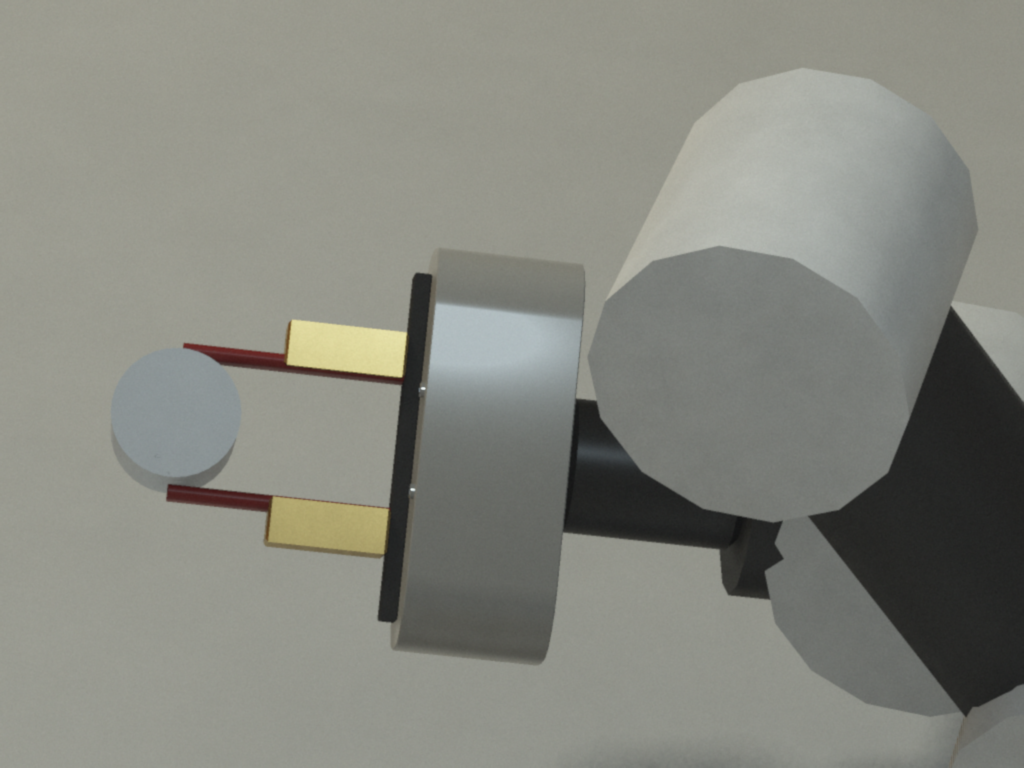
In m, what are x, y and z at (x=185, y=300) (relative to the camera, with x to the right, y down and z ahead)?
(-0.137, -0.035, 1.595)

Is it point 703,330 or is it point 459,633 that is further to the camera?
point 459,633

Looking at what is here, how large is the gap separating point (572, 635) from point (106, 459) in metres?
0.21

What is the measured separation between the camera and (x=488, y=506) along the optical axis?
1.25 m

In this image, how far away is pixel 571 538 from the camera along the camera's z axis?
4.805 feet

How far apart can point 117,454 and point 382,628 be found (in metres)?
0.17

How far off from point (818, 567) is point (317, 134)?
51.2 cm

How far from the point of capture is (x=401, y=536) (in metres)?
1.27

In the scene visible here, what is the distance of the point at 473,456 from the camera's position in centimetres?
125.4

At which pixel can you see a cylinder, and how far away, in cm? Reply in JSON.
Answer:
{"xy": [174, 419], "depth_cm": 124.8}

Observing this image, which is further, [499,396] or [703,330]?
[499,396]

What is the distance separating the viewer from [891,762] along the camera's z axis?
53.52 inches

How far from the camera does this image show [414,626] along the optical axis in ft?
4.11

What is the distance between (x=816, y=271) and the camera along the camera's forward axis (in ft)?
3.62

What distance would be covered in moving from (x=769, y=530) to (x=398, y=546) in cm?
12.4

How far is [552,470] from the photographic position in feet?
4.12

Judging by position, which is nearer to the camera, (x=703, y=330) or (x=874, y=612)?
(x=703, y=330)

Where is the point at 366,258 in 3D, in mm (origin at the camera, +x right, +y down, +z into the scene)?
(-62, -54, 1623)
